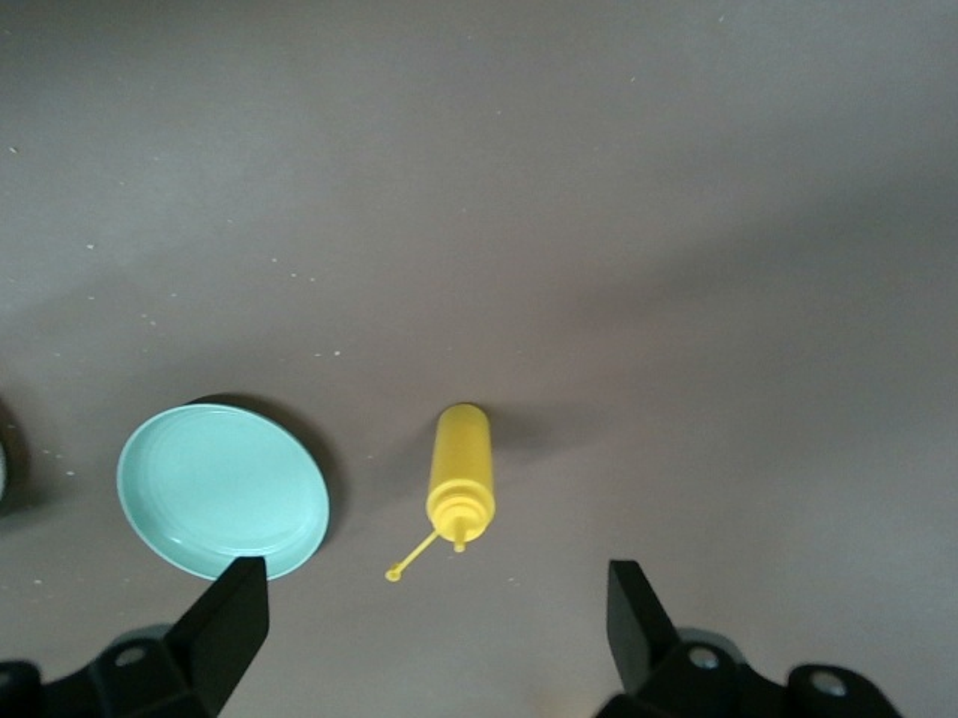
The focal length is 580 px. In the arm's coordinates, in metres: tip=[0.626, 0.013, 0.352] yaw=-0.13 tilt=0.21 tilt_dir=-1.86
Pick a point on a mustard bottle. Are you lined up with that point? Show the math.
Mustard bottle: at (460, 476)
Going straight down, the gripper lands at: (479, 299)
Offset right in the picture: about -0.011 m
Offset up in the picture: about -0.100 m
Picture right, in the arm's axes = (cos(yaw), sin(yaw)) = (cos(-0.13), sin(-0.13)) = (0.992, -0.130)
Picture up, in the arm's axes = (-sin(yaw), cos(yaw)) = (0.130, 0.992)
Move = offset right * picture right + offset up * picture up = -0.011 * (0.992, -0.130) + (-0.100) * (0.130, 0.992) = (-0.024, -0.098) m
Goal = tip + move = (0.626, 0.013) + (-0.024, -0.098) = (0.602, -0.085) m
Length of the move = sqrt((-0.024)^2 + (-0.098)^2) = 0.101 m
Lined up (within 0.02 m)? 0.101 >= 0.02, so no
